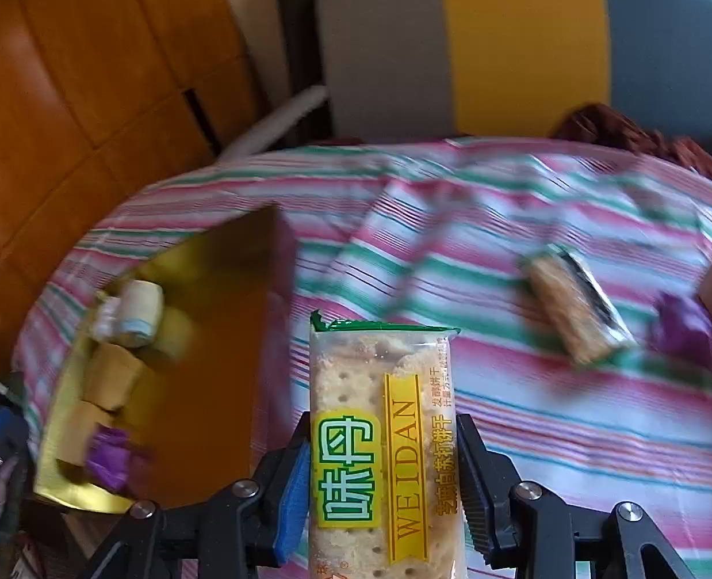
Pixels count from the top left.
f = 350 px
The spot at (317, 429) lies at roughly 9.8 cm from the camera.
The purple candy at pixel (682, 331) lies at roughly 16.6 cm from the camera.
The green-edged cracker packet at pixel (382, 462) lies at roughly 9.2 cm from the camera.
